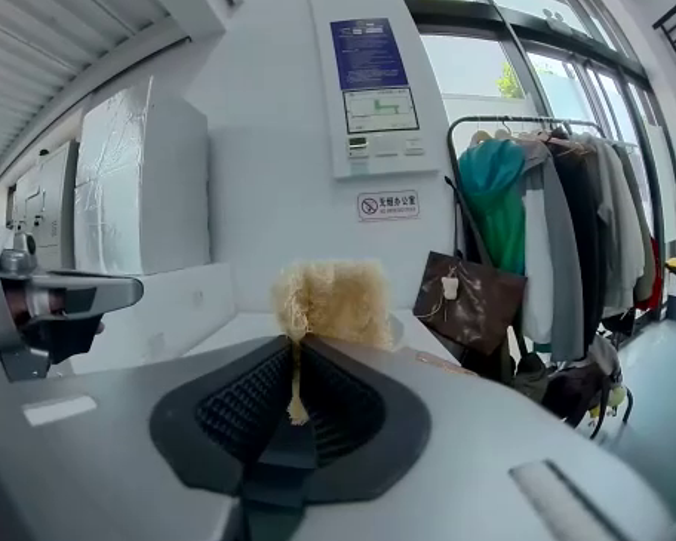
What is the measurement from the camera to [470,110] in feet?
3.563

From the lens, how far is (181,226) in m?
0.658

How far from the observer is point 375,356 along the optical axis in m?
0.094

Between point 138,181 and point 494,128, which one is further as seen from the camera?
point 494,128

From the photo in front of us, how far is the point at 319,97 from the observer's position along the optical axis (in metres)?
0.802

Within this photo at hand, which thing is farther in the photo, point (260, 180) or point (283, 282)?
point (260, 180)

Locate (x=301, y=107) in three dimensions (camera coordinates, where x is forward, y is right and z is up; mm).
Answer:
(810, -141, 711)

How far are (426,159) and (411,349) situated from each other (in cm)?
68.5

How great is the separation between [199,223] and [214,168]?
293 mm

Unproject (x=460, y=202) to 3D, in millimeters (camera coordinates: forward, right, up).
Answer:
(800, 476, 244)

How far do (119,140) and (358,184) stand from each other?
898 mm

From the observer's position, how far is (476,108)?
108.4 centimetres

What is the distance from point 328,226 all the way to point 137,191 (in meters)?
0.685

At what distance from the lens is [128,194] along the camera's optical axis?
0.460 meters

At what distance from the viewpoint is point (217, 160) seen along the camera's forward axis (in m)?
0.842

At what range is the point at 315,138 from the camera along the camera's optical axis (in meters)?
0.833

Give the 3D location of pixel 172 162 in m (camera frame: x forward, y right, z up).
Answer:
(0.580, -0.565, 0.359)

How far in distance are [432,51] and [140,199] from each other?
185.9cm

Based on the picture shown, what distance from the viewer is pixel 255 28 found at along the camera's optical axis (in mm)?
733

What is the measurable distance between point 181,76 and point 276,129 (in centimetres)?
76.9

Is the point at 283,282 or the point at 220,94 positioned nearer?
the point at 283,282

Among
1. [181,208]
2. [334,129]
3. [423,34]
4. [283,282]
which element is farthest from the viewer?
[423,34]

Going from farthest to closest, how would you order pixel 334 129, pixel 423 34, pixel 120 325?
pixel 423 34
pixel 334 129
pixel 120 325
